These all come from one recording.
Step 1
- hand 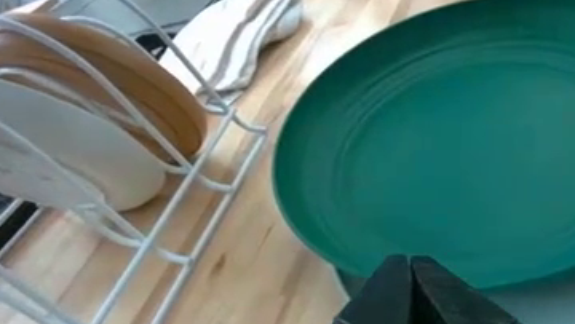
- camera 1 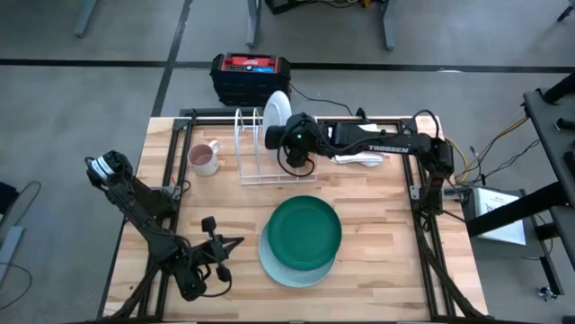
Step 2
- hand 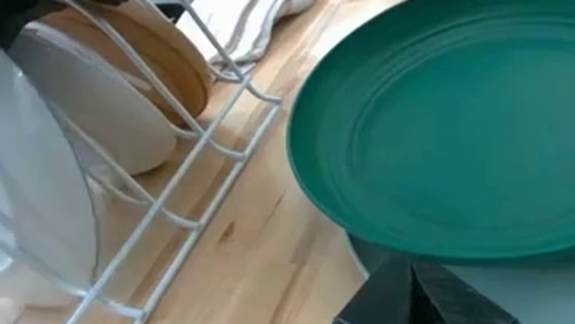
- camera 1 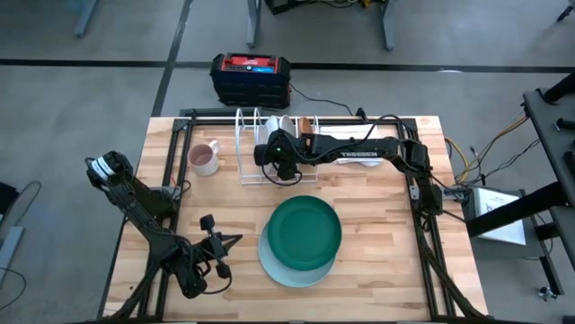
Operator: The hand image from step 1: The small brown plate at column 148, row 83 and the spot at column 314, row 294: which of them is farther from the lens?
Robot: The small brown plate at column 148, row 83 is further.
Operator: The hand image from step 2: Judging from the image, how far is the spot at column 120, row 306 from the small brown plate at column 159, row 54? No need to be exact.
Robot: Just about 19 centimeters.
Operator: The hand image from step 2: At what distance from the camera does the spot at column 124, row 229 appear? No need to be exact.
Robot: Around 42 centimeters.
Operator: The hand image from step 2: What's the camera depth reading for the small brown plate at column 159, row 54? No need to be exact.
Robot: About 41 centimeters from the camera.
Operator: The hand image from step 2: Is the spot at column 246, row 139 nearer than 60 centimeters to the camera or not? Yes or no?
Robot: yes
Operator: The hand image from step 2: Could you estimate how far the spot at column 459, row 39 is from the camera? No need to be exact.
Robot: 37 centimeters, roughly.
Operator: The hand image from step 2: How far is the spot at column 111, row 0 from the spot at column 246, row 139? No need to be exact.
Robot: About 18 centimeters.
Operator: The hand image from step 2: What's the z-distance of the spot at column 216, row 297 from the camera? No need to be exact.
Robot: Around 32 centimeters.
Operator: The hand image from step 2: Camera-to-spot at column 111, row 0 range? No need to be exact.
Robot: Roughly 29 centimeters from the viewpoint.
